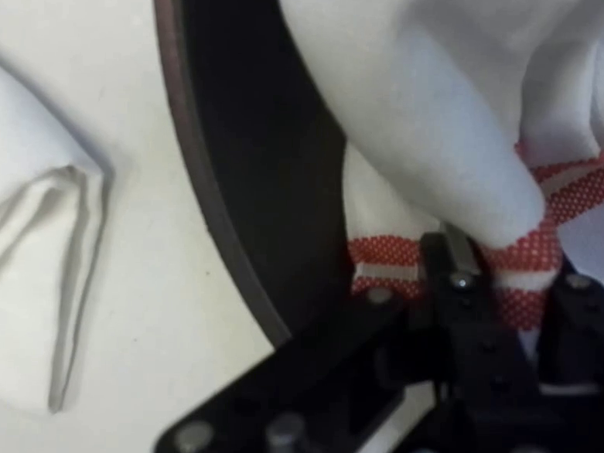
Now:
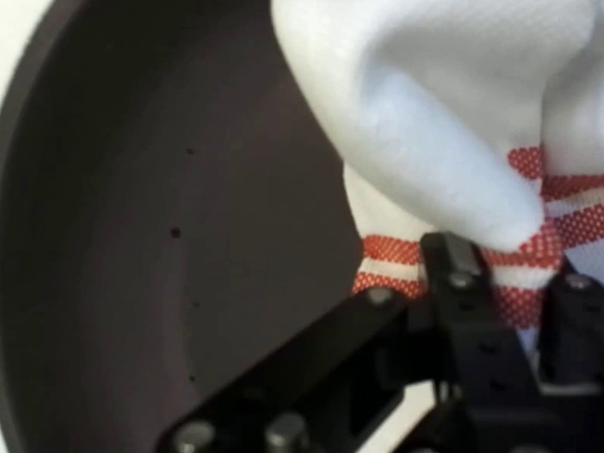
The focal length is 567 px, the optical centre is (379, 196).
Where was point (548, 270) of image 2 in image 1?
moved
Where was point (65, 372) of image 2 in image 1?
[308, 219]
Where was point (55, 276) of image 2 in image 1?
[260, 85]
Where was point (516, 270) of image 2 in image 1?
moved
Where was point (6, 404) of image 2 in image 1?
[262, 268]
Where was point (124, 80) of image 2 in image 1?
out of view
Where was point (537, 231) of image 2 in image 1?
moved
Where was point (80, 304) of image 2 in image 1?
[297, 124]
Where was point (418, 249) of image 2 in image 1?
moved
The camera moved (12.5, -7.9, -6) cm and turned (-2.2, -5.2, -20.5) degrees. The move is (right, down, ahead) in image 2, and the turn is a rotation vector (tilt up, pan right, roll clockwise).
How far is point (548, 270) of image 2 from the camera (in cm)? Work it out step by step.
Same point in image 1: it moved, so can't triangulate
Depth by eye: about 13.2 cm
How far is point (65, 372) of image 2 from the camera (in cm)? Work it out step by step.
Same point in image 1: (308, 219)
Lens distortion: small
With the camera's turn undone = (308, 219) rotated by (2.2, 5.2, 20.5) degrees = (359, 181)
Shift in x = 359 - 65 = 294 px
Pixels from centre = 359 - 379 = -20 px
Depth = (focal length * move right - pixels from centre * move ahead) / shift = (567 * 12.5 - (-20) * (-6)) / 294 = (7087.5 - 120) / 294 = 6967.5 / 294 = 23.7 cm
